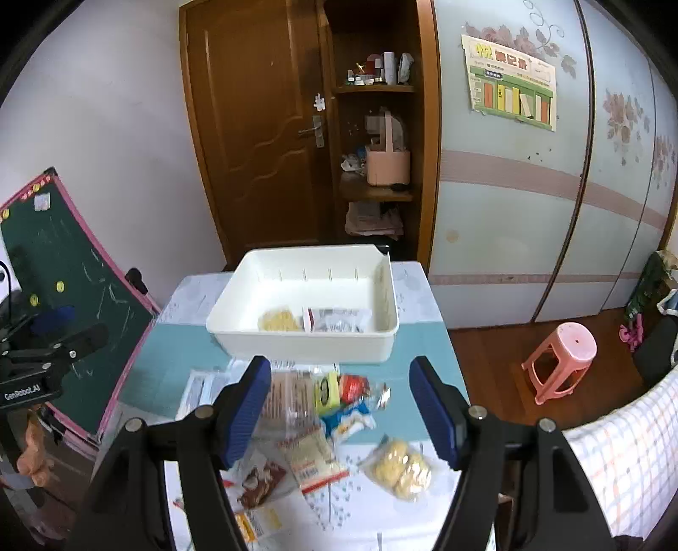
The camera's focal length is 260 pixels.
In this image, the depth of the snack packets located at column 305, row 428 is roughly 30 centimeters.
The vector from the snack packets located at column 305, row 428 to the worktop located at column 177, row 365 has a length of 31 centimeters.
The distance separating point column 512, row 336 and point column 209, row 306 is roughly 143 centimeters.
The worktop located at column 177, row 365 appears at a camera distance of 43 centimeters.
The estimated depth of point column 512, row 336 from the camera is 119 centimeters.
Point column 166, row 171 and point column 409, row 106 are 123 centimeters apart.
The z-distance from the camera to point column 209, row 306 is 56 centimeters.
